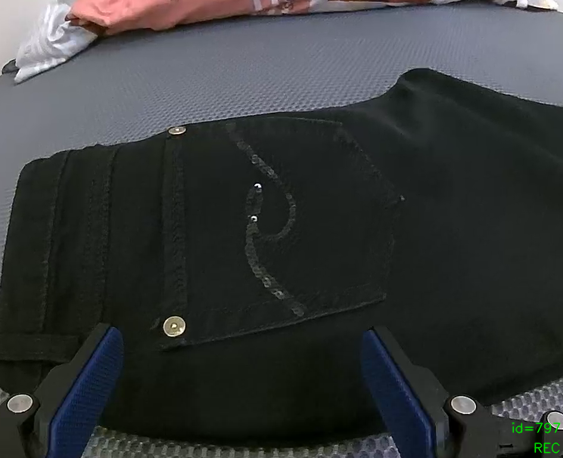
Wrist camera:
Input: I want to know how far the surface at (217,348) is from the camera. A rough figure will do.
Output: 6in
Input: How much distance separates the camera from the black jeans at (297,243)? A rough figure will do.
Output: 7in
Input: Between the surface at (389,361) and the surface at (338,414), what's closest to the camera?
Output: the surface at (389,361)
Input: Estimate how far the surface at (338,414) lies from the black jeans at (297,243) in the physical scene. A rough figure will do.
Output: 3in
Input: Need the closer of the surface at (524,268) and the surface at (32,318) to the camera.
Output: the surface at (32,318)
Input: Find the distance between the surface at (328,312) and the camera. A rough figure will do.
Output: 6in
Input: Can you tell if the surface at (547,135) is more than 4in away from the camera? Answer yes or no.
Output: yes
